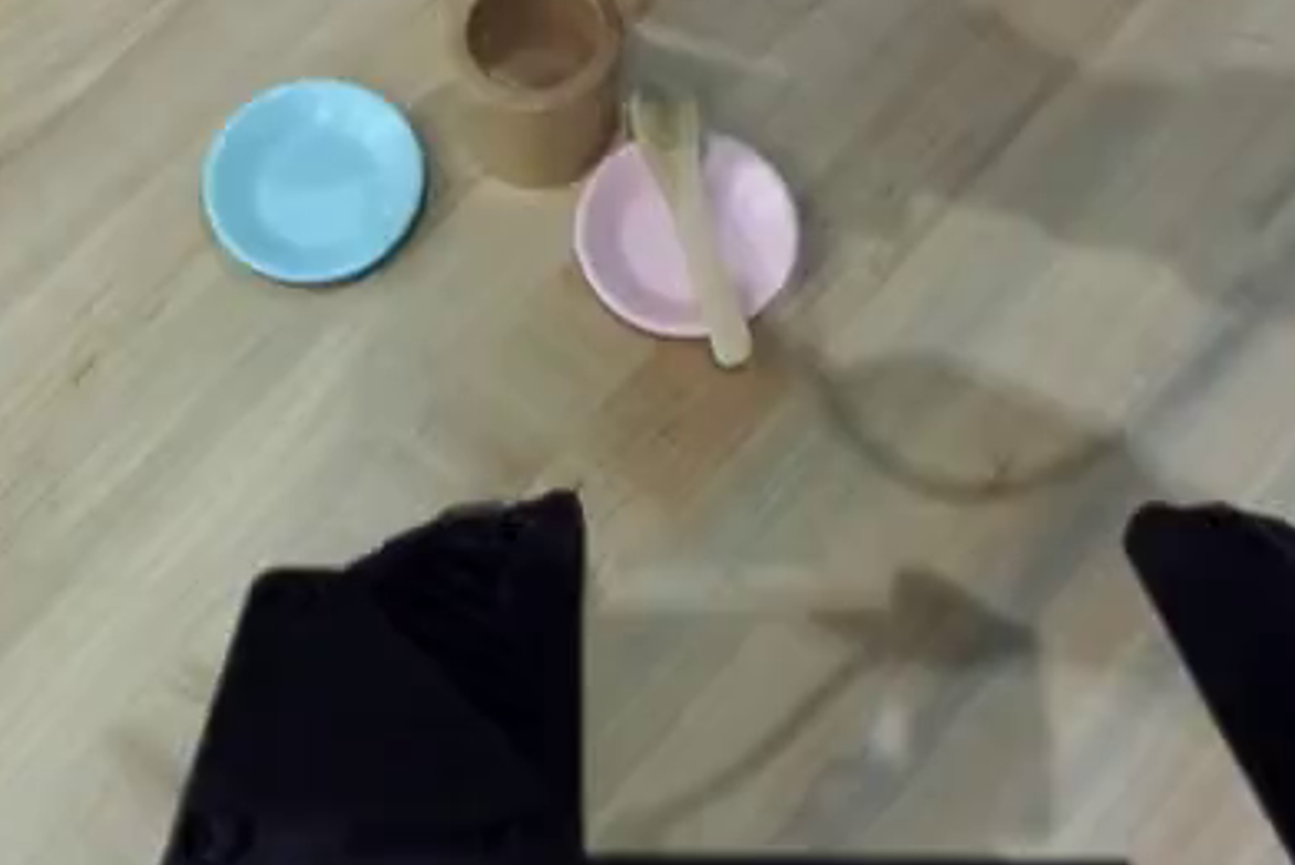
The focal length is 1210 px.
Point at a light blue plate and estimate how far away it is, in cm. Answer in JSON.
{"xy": [312, 187], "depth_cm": 44.2}
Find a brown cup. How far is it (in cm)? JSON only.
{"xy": [534, 41], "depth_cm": 42.9}
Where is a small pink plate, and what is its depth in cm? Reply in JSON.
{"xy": [630, 253], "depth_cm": 43.5}
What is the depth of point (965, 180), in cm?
44.6
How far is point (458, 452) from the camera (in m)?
0.423
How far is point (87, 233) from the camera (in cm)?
44.3
